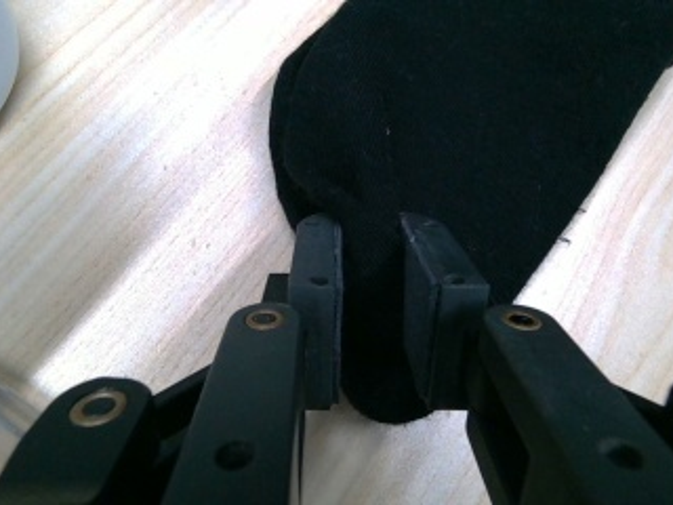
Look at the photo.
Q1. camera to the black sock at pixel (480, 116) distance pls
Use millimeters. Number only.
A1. 118

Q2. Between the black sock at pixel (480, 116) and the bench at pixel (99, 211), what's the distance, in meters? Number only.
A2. 0.098

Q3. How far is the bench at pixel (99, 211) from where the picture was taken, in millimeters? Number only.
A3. 109

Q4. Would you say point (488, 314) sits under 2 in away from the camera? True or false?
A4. False

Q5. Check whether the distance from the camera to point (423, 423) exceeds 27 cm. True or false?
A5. False

